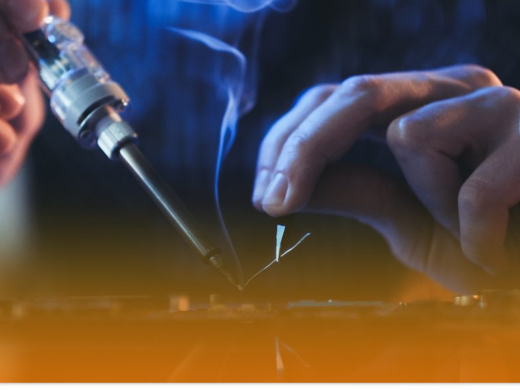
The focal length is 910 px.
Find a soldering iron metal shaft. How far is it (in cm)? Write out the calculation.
Pixel: (174, 209)
Endpoints: (121, 146), (237, 289)
Size in the image = √((237 - 121)² + (289 - 146)²) = 184 px
Real size ≈ 6.8 cm
Distance = focal length × real size / size in the image = 910 × 6.8 / 184 = 33.6 cm
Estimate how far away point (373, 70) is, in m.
0.35
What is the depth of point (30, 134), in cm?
35.6
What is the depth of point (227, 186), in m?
0.35
